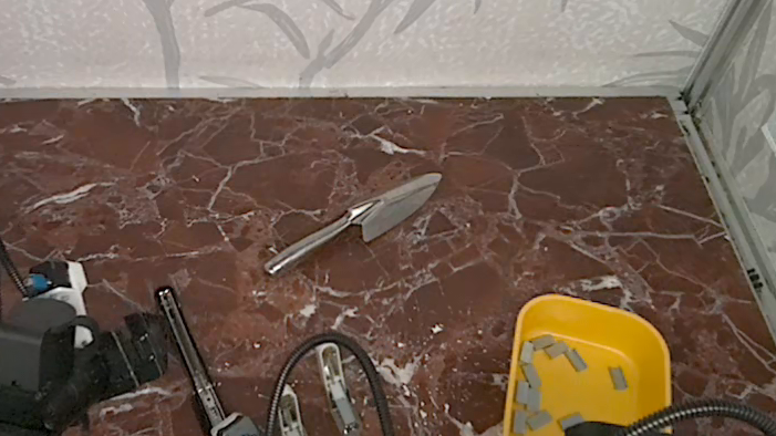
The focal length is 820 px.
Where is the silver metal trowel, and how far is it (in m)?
(376, 215), 1.081 m
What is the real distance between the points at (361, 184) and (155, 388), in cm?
39.8
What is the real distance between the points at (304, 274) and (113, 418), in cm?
29.2
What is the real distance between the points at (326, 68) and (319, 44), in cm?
4.3
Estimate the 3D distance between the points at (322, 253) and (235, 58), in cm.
35.3
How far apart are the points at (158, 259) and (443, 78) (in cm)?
53.1
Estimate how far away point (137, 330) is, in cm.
80.2
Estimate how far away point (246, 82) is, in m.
1.26
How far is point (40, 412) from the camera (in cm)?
67.2
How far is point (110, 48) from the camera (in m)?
1.22
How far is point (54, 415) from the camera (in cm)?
70.3
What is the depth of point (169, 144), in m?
1.18
